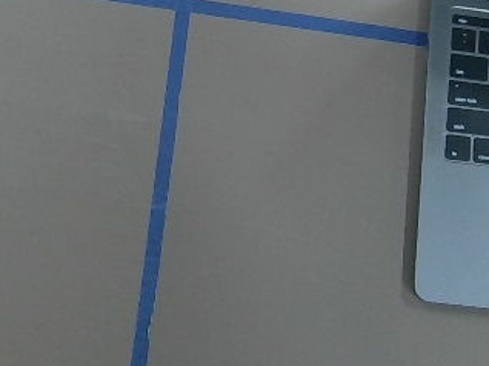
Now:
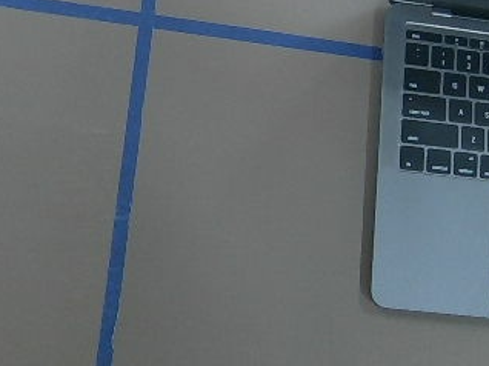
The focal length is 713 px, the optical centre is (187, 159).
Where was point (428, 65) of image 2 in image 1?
[475, 51]
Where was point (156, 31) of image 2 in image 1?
[193, 16]
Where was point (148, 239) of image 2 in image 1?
[185, 229]
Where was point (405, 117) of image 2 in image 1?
[450, 105]
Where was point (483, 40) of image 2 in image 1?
out of view
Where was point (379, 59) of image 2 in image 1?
[424, 44]
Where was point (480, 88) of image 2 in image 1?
out of view
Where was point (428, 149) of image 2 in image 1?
[474, 139]
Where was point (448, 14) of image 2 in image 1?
out of view
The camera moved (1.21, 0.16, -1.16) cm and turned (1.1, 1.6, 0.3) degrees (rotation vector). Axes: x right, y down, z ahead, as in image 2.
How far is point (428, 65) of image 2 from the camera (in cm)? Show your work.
In image 1: (475, 51)
Lens distortion: small
Without the rotation = (475, 51) rotated by (-1.1, -1.6, -0.3) degrees = (451, 65)
Shift in x = 451 − 428 = 23 px
Pixels from centre = 451 − 187 = 264 px
Depth = (focal length × move right − pixels from centre × move ahead) ÷ shift = (713 × 1.21 − 264 × (-1.16)) ÷ 23 = (862.73 − (-306.24)) ÷ 23 = 1168.97 ÷ 23 = 50.8 cm
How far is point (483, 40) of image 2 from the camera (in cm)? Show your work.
In image 1: out of view, so can't triangulate
Estimated depth ≈ 51.2 cm
